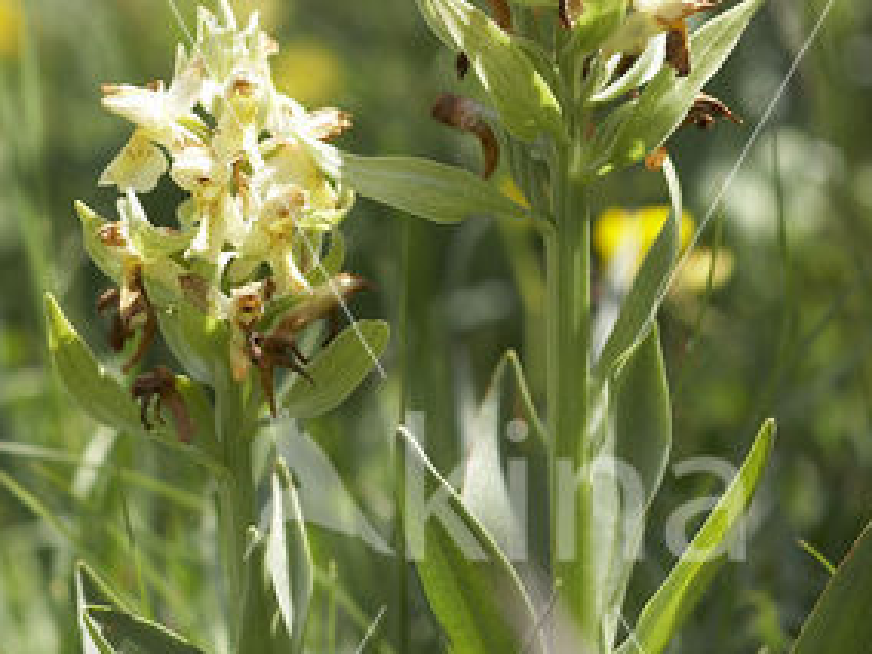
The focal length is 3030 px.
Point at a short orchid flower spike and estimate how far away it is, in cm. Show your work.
Position in the image: (222, 204)
Opposite edges: (228, 4), (237, 379)
Size in the image = sqrt((237 - 228)**2 + (379 - 4)**2) = 375 px
Real size ~ 4.7 cm
Distance = focal length * real size / size in the image = 3030 * 4.7 / 375 = 38.0 cm
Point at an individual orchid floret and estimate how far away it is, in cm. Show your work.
Position in the image: (151, 127)
Opposite edges: (118, 188), (188, 62)
Size in the image = sqrt((188 - 118)**2 + (188 - 62)**2) = 144 px
Real size ~ 1.8 cm
Distance = focal length * real size / size in the image = 3030 * 1.8 / 144 = 37.9 cm
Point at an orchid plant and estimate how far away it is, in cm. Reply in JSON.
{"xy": [505, 600], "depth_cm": 37.4}
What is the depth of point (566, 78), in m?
0.374
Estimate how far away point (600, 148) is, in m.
0.378
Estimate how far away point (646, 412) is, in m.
0.409
